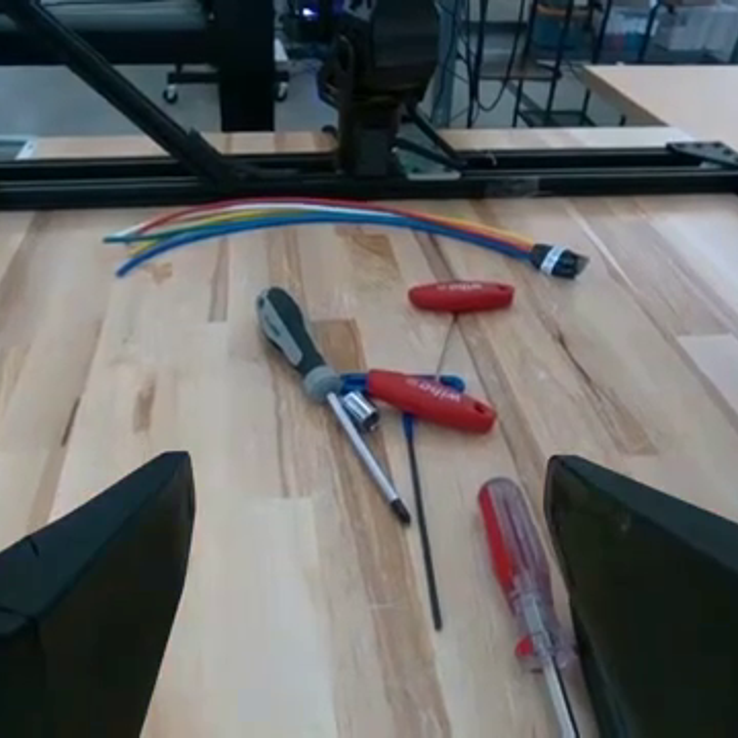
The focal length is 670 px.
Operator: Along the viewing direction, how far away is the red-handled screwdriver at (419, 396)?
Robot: 39.0 cm
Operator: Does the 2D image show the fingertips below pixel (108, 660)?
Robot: no
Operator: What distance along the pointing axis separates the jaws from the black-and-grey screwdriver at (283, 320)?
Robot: 32.1 cm
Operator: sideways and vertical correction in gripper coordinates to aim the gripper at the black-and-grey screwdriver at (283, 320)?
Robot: left: 3.0 cm, down: 6.4 cm
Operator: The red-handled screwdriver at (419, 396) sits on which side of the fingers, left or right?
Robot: right
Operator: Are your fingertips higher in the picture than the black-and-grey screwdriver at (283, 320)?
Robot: no
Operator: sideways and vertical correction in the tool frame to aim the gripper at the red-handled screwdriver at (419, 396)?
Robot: right: 5.1 cm, down: 9.4 cm
